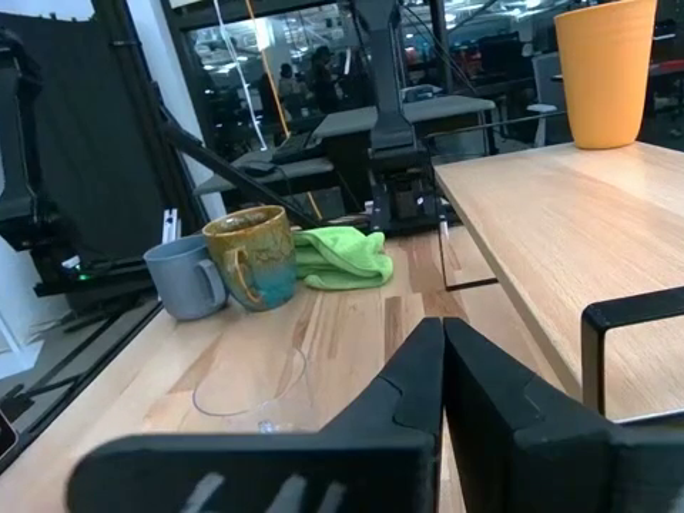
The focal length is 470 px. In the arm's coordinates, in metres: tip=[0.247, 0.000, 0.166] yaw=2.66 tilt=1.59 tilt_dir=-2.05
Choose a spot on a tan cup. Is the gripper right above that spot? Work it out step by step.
Tan cup: pixel (603, 30)
Going straight down, the gripper lands at: (466, 468)
Error right in the picture ≈ 0.176 m
Error up in the picture ≈ 0.350 m
Picture right, in the arm's axes = (cos(yaw), sin(yaw)) = (cos(2.66), sin(2.66)) = (-0.886, 0.463)
Picture up, in the arm's axes = (-sin(yaw), cos(yaw)) = (-0.463, -0.886)
Move = error right * picture right + error up * picture up = 0.176 * (-0.886, 0.463) + 0.350 * (-0.463, -0.886) = (-0.318, -0.229) m
Target = tip + move = (0.247, 0.000) + (-0.318, -0.229) = (-0.071, -0.229) m
Length of the move = sqrt((-0.318)^2 + (-0.229)^2) = 0.392 m
Lined up (within 0.02 m)? 0.392 >= 0.02, so no
